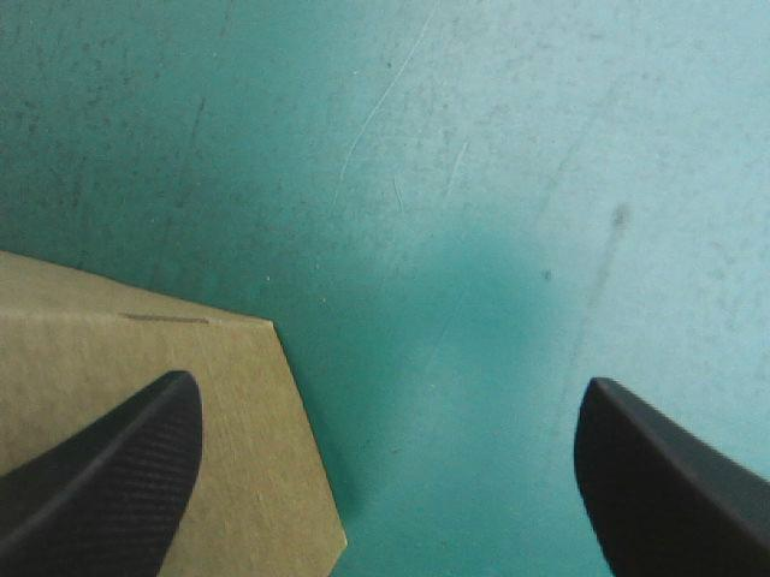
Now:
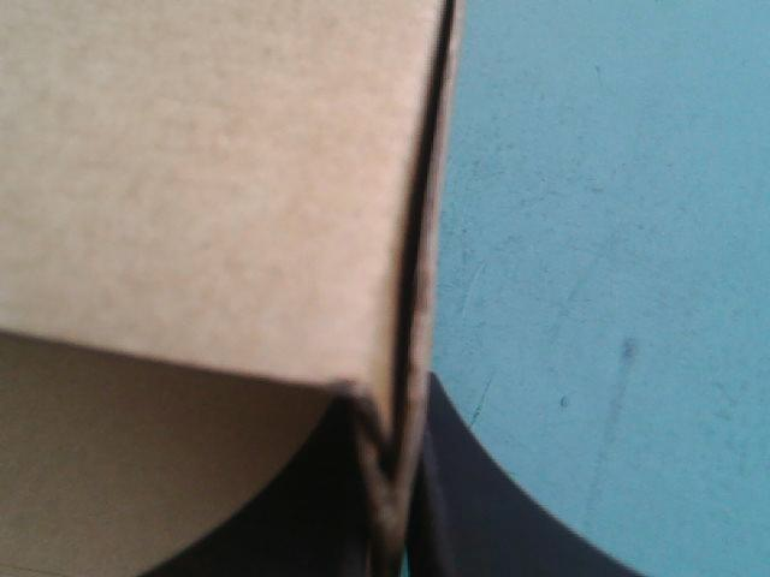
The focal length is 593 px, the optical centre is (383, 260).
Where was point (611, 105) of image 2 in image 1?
out of view
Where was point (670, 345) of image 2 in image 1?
[667, 208]
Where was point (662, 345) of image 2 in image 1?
[657, 209]
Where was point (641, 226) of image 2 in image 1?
[646, 74]
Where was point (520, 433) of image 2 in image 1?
[507, 306]
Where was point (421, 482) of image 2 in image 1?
on the gripper
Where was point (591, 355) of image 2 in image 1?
[580, 226]
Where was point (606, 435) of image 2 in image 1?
[592, 302]
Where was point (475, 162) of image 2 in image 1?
[457, 22]
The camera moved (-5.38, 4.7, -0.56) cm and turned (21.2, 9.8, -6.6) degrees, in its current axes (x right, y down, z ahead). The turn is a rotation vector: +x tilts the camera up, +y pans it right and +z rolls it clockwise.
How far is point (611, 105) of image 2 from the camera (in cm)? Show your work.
In image 1: out of view, so can't triangulate
Depth ~ 30.0 cm
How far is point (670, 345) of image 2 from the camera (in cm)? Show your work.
In image 1: (667, 208)
Lens distortion: small
Without the rotation = (667, 208) rotated by (-21.2, -9.8, 6.6) degrees = (551, 456)
Parallax in x = 551 - 670 = -119 px
Pixels from centre = 551 - 383 = 168 px
Depth = (focal length * move right - pixels from centre * move ahead) / parallax = (593 * (-5.38) - 168 * (-0.56)) / (-119) = (-3190.34 - (-94.08)) / (-119) = -3096.26 / (-119) = 26.0 cm
